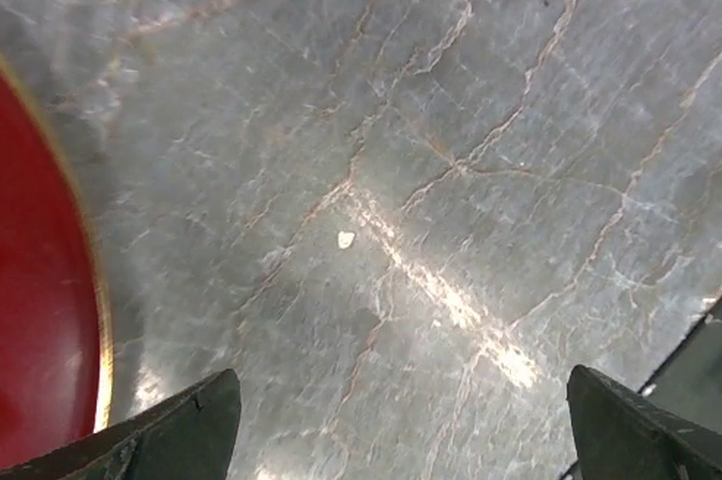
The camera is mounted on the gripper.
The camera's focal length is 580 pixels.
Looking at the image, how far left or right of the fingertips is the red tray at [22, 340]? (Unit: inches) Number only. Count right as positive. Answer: -5.3
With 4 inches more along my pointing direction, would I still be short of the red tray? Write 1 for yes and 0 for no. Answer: 0
